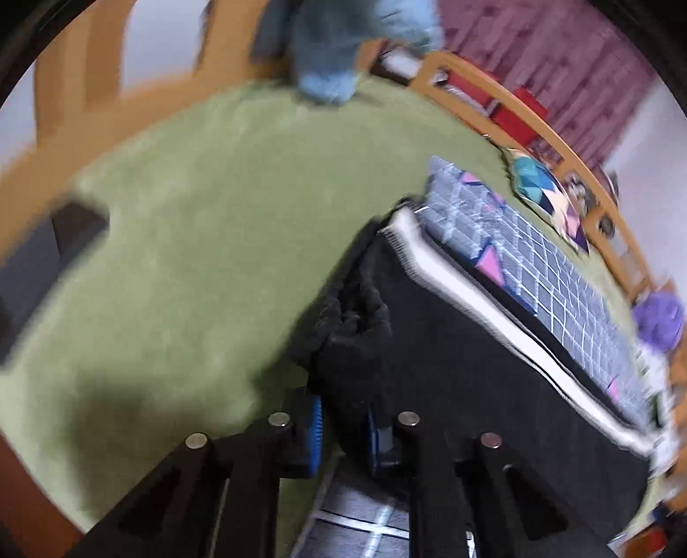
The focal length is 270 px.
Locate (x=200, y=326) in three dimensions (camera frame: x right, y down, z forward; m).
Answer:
(-0.081, 0.026, 0.136)

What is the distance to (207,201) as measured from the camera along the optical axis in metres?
0.192

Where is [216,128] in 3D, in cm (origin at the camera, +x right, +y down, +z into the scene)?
(-15.0, -18.3, 26.3)

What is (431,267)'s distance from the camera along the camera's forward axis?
202 millimetres

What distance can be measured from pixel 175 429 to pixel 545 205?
34.08 inches

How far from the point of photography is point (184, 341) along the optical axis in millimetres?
127

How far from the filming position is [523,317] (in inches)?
8.89

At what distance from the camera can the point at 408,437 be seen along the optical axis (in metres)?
0.068

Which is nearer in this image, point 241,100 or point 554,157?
point 241,100

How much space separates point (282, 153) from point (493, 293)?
10.40 inches

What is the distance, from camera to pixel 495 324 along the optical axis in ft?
0.665

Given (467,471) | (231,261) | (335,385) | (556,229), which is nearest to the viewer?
(467,471)

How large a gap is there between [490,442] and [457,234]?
0.906 feet

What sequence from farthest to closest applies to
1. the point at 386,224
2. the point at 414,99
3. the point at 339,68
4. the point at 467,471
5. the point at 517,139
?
the point at 517,139
the point at 414,99
the point at 339,68
the point at 386,224
the point at 467,471

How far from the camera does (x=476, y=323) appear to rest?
196 mm

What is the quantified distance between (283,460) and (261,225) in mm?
173

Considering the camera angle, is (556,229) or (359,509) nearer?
(359,509)

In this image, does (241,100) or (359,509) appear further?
(241,100)

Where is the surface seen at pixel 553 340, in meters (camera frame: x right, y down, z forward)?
(0.236, 0.064, 0.232)

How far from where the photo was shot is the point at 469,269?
0.731 feet

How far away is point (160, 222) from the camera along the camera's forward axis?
0.161 m

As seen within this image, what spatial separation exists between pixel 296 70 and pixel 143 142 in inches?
13.35

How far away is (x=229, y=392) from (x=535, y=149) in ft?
7.974
